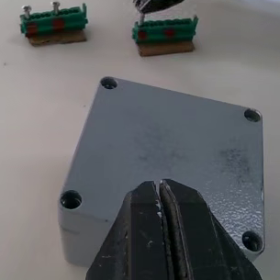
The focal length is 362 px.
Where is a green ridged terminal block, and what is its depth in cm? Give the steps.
Location: (164, 30)
Endpoints: (132, 33), (196, 28)
Span in pixels = sqrt((196 - 132)^2 + (33 - 28)^2) = 64 px
True span: about 4.4 cm
Depth = focal length * true span / span in pixels = 362 * 4.4 / 64 = 24.9 cm
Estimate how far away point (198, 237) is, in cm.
6.7
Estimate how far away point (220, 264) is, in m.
0.06
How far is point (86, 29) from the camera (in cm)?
25.6
